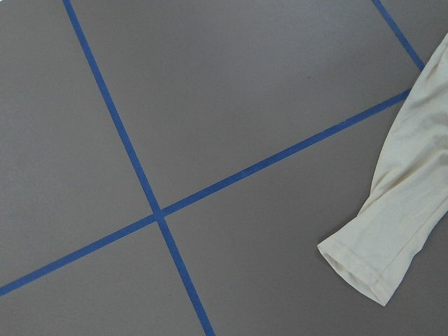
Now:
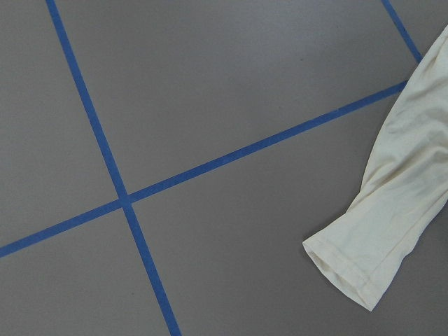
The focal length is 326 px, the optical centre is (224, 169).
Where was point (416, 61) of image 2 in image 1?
[419, 69]
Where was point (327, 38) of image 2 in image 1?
[332, 55]
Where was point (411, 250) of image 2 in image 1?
[421, 248]
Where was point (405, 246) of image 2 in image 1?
[415, 245]
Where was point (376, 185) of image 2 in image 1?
[385, 189]
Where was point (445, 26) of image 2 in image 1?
[445, 34]
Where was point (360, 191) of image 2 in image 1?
[369, 195]
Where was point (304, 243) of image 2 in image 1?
[318, 246]
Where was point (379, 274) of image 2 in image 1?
[390, 271]
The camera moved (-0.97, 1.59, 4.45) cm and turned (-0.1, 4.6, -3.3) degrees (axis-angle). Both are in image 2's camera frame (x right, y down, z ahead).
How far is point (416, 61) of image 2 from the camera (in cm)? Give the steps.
In image 1: (419, 69)
Lens distortion: small
With the camera's turn undone = (419, 69) rotated by (0.1, -4.6, 3.3) degrees = (390, 83)
Parallax in x = 390 − 416 = -26 px
Pixels from centre = 390 − 224 = 166 px
Depth = (focal length × move right − pixels from centre × move ahead) ÷ parallax = (326 × (-0.97) − 166 × 4.45) ÷ (-26) = (-316.22 − 738.7) ÷ (-26) = -1054.92 ÷ (-26) = 40.6 cm
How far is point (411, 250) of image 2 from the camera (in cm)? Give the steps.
In image 1: (421, 248)
Lens distortion: small
With the camera's turn undone = (421, 248) rotated by (0.1, -4.6, 3.3) degrees = (382, 254)
Parallax in x = 382 − 411 = -29 px
Pixels from centre = 382 − 224 = 158 px
Depth = (focal length × move right − pixels from centre × move ahead) ÷ parallax = (326 × (-0.97) − 158 × 4.45) ÷ (-29) = (-316.22 − 703.1) ÷ (-29) = -1019.32 ÷ (-29) = 35.1 cm
